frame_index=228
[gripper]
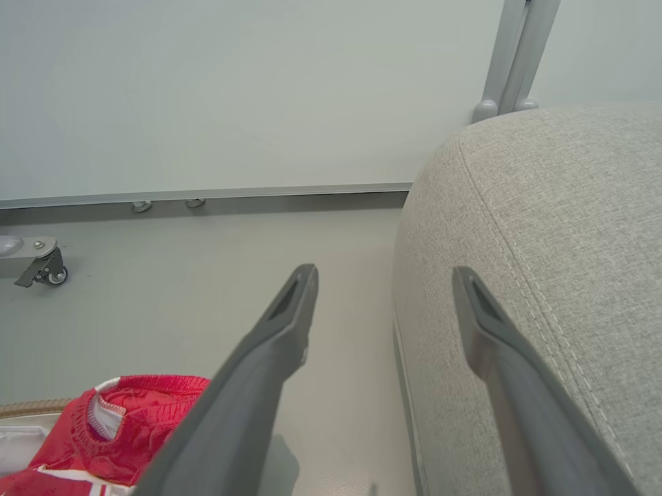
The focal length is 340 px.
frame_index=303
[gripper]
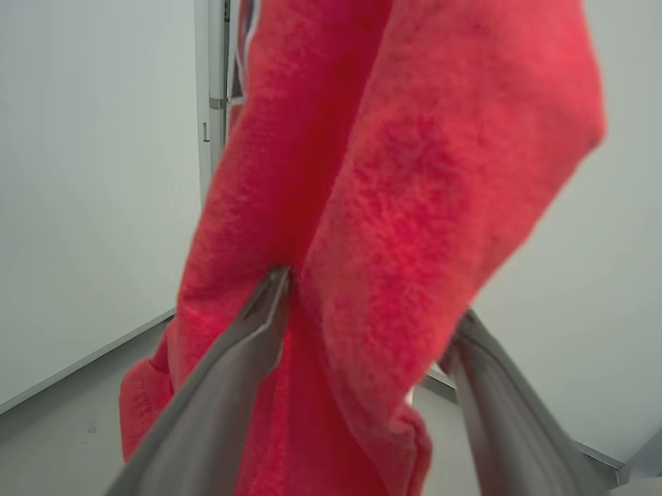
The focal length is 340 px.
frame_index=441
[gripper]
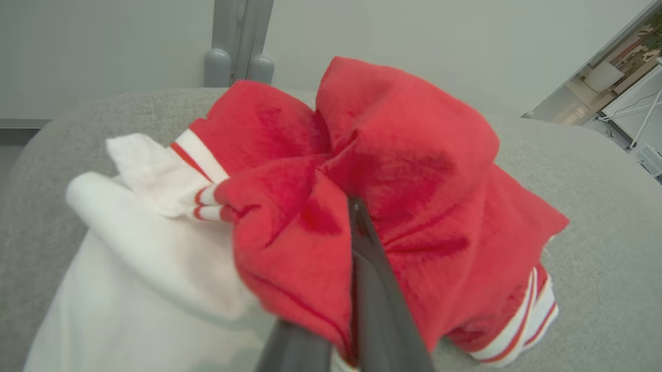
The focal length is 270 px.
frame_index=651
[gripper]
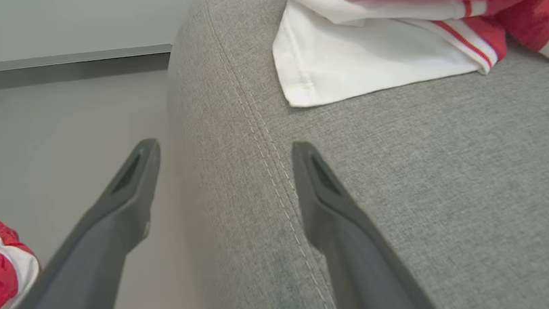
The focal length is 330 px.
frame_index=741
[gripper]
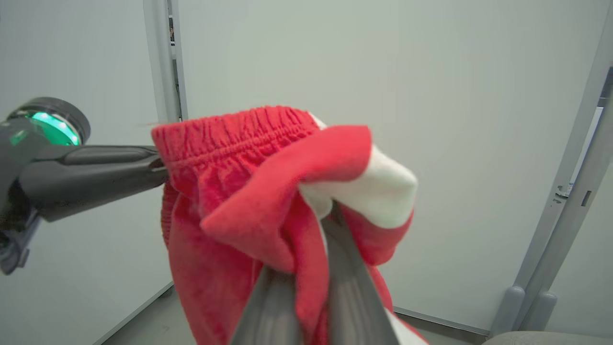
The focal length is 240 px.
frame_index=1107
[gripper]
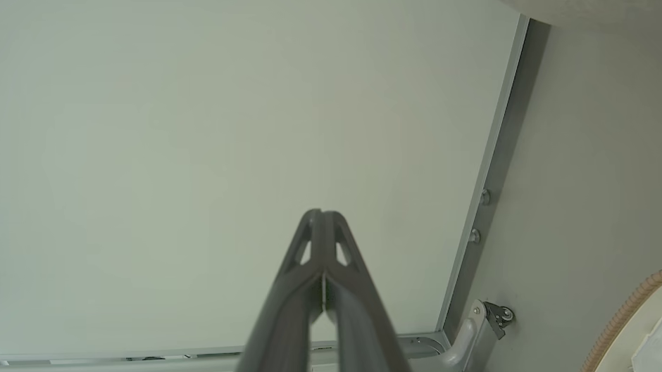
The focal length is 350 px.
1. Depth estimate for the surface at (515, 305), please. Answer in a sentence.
The camera is 75.1cm from the surface at (515, 305).
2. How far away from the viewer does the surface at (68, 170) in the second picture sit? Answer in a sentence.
The camera is 47.5cm from the surface at (68, 170) in the second picture.
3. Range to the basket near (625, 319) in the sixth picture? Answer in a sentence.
It's roughly 35.9cm from the lens.
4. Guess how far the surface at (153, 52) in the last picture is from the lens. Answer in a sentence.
It's roughly 56.3cm from the lens.
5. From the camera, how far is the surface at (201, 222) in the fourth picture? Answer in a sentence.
It's roughly 24.9cm from the lens.
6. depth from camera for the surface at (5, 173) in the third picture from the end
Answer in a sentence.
I'd say 48.7cm.
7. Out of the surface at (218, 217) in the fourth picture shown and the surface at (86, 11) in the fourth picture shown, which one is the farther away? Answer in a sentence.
The more distant is the surface at (86, 11) in the fourth picture shown.
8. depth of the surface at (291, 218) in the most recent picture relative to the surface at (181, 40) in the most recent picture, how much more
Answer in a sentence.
My estimate is 17.5cm.
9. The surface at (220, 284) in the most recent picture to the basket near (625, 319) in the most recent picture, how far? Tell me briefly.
Around 71.8cm, point to point.
